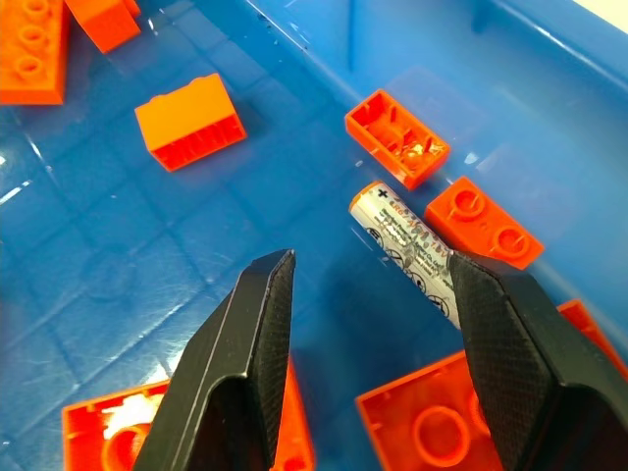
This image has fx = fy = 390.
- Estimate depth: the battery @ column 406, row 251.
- 121 mm
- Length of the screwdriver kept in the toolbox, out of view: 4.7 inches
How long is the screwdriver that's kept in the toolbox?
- 4.7 inches
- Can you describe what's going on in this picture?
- Two dark gripper fingers reach into a blue plastic container. Several orange toy building bricks are scattered around inside it, some upside down. A single light-coloured battery with dark printing lies among them, close to the right finger.
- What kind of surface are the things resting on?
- They are resting on a shiny blue plastic surface with a faint grid of lines.
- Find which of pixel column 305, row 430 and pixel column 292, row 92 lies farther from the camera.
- pixel column 292, row 92
